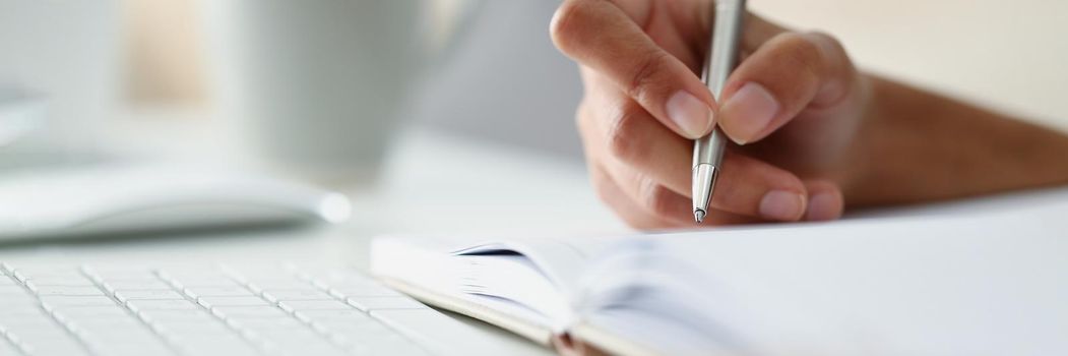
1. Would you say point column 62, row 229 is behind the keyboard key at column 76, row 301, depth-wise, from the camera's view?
Yes
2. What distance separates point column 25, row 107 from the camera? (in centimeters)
57.0 cm
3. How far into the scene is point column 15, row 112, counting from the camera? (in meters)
0.567 m
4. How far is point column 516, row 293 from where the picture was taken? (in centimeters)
36.8 cm
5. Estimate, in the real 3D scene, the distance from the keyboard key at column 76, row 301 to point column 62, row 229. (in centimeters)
11.0 cm
